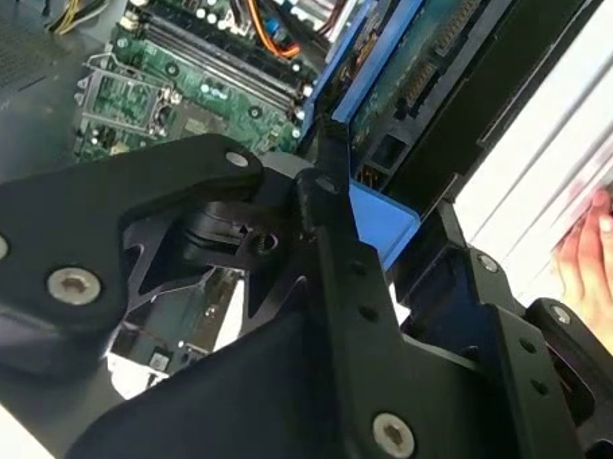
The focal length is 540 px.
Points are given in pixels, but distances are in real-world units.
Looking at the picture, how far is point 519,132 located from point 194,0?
28.9 centimetres

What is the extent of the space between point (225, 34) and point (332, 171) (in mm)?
327

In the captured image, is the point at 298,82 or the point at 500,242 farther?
the point at 500,242

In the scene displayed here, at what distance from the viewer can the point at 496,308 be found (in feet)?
0.320

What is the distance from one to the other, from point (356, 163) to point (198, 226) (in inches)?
1.85

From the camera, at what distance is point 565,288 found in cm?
49.8

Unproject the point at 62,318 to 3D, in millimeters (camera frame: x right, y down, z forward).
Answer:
(-29, 10, 65)

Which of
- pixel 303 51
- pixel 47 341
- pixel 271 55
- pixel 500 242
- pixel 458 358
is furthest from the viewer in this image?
pixel 500 242

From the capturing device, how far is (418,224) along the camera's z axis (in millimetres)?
129

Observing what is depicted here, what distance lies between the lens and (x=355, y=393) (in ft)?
0.217

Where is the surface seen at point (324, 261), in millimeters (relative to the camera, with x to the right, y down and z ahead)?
(3, 5, 86)

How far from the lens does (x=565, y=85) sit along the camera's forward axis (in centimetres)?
42.6

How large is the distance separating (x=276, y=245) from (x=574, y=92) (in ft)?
1.333

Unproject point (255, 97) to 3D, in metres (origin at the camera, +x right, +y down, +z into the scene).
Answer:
(-0.042, -0.110, 0.443)

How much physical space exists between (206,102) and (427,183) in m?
0.351

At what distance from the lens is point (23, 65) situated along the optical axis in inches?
14.41

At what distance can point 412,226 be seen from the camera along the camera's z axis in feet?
0.418

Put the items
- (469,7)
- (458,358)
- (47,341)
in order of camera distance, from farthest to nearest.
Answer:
(469,7)
(458,358)
(47,341)

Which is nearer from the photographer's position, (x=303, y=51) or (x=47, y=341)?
(x=47, y=341)

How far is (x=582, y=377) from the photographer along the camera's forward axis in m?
0.103

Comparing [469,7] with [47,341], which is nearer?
[47,341]

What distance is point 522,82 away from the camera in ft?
0.382

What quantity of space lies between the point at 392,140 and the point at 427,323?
4.4 centimetres
